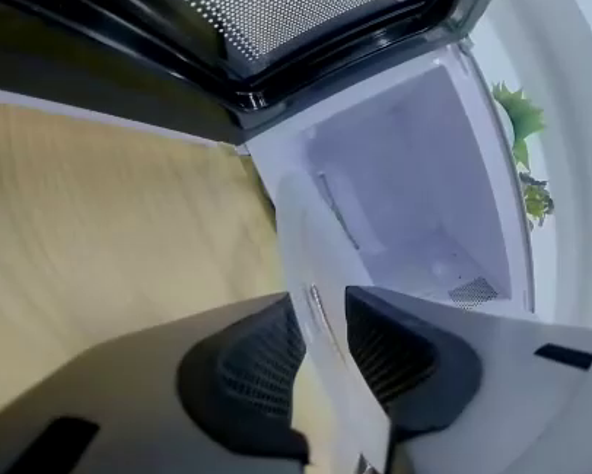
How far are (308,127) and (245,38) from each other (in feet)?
0.337

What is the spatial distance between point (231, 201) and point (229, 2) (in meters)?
0.147

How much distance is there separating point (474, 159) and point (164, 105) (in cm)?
27.3

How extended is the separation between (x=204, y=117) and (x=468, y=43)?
0.779ft

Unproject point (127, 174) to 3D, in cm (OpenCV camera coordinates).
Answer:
(-9.8, -3.1, 11.0)

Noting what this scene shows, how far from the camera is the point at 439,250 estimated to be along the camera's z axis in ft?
1.186

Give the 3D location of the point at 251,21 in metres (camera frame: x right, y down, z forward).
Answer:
(-0.029, -0.115, 0.084)

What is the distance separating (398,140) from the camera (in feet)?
1.269

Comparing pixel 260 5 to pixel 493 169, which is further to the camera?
pixel 493 169

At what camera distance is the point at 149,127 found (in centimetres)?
12.0

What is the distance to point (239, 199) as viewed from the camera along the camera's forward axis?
20.0 centimetres

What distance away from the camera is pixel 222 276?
16.4 cm

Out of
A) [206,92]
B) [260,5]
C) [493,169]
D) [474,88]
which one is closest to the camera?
[260,5]

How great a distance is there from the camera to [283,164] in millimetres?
211

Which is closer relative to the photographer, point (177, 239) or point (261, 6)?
point (261, 6)

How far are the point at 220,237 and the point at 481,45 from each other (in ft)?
2.222

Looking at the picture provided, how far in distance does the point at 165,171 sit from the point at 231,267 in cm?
8.6

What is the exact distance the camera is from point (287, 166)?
215 mm

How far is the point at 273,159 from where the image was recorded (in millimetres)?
209

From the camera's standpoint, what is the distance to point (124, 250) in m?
0.105

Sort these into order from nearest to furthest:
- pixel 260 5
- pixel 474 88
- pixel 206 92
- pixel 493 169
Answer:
1. pixel 260 5
2. pixel 206 92
3. pixel 474 88
4. pixel 493 169

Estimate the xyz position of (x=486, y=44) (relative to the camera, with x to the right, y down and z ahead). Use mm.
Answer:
(458, -442, 280)
